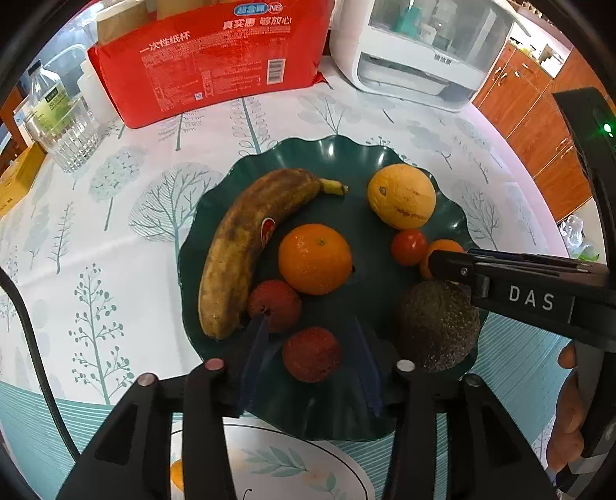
Measured point to point, the dark green scalloped plate located at (347, 154) and the worktop located at (127, 215) are 216 mm apart.
The depth of point (236, 256) is 132 mm.
The 3D distance between the red lychee located at (274, 304) and the small tomato located at (409, 247) comes to 103 mm.
Measured from the camera, the orange located at (314, 260) is 136 mm away.
From the viewpoint of this photo, the dark rough avocado located at (439, 327) is 112 mm away.
